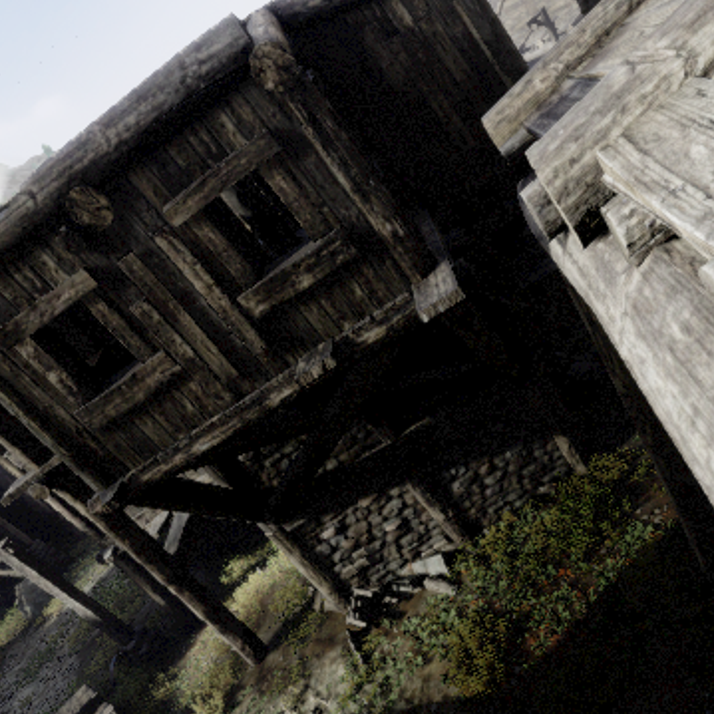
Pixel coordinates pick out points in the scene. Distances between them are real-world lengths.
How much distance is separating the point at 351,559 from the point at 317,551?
615 millimetres

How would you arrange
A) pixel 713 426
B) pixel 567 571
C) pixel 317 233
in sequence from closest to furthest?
pixel 713 426
pixel 317 233
pixel 567 571

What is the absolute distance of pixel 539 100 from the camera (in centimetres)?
414

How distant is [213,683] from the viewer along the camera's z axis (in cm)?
1259

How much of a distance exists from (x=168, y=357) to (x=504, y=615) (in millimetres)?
5881

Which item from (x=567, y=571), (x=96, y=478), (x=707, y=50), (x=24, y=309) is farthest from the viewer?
(x=567, y=571)

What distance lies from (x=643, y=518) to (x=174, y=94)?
25.6ft

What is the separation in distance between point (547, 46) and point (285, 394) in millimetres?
36561

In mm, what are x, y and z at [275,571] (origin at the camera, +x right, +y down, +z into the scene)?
(-1781, 4937, 14843)

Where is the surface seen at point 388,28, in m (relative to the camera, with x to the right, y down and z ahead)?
(0.44, -4.08, 7.99)

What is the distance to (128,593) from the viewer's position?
62.7 ft

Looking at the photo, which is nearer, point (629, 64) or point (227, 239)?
point (629, 64)

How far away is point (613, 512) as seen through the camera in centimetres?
901

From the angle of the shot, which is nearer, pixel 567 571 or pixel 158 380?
pixel 158 380

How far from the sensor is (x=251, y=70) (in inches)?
236

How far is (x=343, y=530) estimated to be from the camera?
35.9ft

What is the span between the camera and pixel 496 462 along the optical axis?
1030 centimetres

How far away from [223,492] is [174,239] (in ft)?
14.0

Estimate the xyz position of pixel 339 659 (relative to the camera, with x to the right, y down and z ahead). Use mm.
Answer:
(-246, 5140, 10831)

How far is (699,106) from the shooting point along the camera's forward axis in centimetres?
185

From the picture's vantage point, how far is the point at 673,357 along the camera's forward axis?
1597 mm

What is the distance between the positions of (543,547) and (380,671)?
3.16 meters

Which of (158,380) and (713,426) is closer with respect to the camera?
(713,426)
